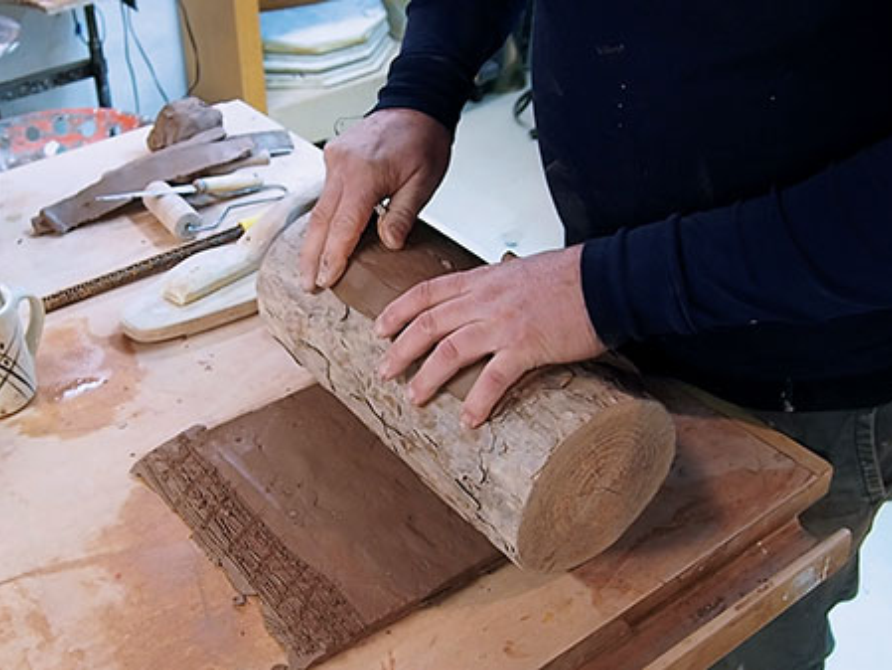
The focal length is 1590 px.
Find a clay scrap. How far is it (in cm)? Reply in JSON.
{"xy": [140, 177], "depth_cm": 149.4}
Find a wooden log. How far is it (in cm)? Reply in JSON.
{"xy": [505, 462], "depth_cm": 104.9}
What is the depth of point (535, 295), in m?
1.087
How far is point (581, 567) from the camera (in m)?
1.103
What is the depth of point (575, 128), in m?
1.228
